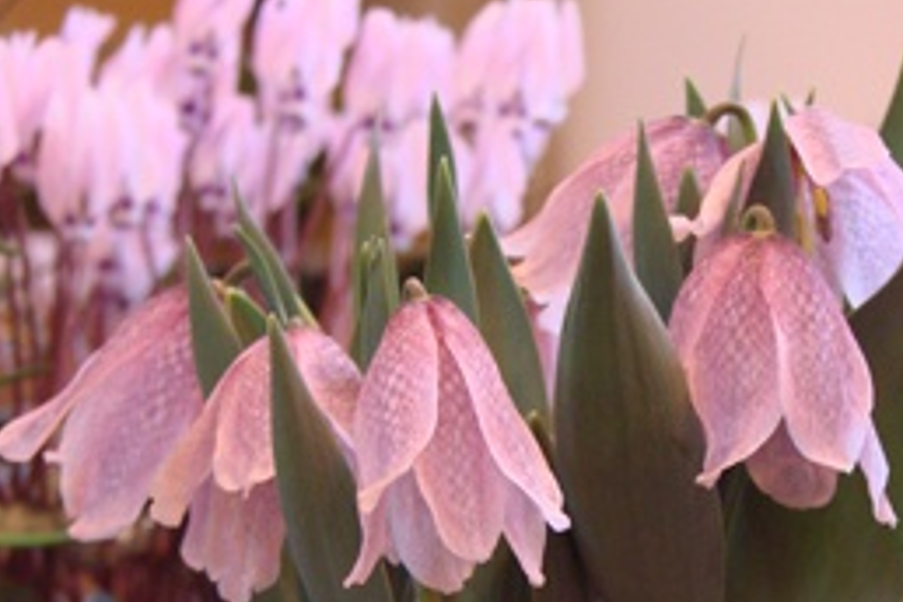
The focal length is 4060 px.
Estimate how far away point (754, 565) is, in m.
0.59
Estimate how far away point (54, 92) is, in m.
0.85
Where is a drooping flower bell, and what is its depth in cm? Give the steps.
Position in the image: (446, 456)
Edges: (411, 299), (467, 579)
Size in the image = √((467 − 411)² + (579 − 299)²) = 286 px
Physical size ≈ 3.8 cm
Distance = focal length × physical size ÷ size in the image = 4060 × 3.8 ÷ 286 = 53.9 cm
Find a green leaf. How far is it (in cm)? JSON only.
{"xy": [834, 554], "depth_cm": 58.3}
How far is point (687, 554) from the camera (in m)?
0.57
